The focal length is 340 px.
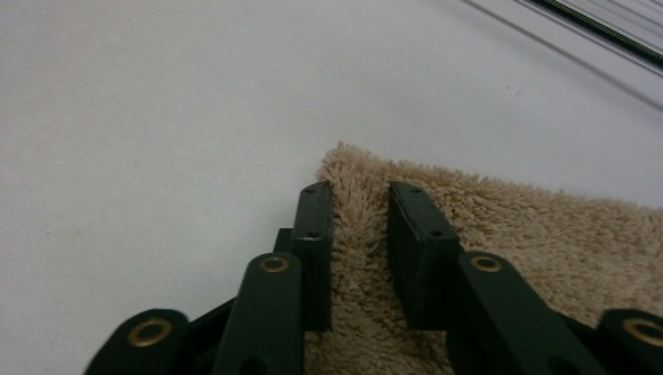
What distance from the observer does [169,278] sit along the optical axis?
0.106m

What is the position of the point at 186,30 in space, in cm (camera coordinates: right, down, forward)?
(-6.3, -6.9, 14.9)

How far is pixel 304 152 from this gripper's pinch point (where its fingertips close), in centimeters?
3.2

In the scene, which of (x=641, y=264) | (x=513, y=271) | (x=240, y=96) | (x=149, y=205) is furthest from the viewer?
(x=240, y=96)

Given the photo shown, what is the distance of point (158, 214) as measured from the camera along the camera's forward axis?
0.114 metres

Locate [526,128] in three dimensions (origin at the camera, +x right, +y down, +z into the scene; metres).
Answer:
(0.082, -0.025, 0.143)

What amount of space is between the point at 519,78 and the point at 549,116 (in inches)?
0.86

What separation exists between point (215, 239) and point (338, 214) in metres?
0.044

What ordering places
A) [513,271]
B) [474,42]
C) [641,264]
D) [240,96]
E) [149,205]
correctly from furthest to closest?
[474,42], [240,96], [149,205], [641,264], [513,271]

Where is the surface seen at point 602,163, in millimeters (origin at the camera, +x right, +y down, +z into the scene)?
(112, -10, 139)

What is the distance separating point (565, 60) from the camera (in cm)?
16.2

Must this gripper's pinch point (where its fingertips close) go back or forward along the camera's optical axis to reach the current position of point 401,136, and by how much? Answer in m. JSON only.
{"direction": "forward", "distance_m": 0.023}

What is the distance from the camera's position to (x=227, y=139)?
0.128 m

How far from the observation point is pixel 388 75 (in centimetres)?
14.8

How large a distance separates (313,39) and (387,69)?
0.118ft

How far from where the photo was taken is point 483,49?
16.0cm

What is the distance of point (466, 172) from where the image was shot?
131mm

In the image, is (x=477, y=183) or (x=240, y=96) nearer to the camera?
(x=477, y=183)

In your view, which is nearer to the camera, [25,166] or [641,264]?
[641,264]

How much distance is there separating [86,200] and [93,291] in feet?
0.102

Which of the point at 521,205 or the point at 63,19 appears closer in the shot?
the point at 521,205

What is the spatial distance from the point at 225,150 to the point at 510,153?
0.112 metres

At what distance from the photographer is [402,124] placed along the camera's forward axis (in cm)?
13.8

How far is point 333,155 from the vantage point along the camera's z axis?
4.98 inches

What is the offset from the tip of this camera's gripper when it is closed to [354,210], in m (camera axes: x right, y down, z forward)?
(-0.002, 0.000, -0.014)

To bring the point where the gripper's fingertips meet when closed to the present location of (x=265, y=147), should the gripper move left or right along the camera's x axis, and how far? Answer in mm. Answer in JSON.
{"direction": "left", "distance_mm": 34}

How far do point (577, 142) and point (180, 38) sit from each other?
0.175 meters
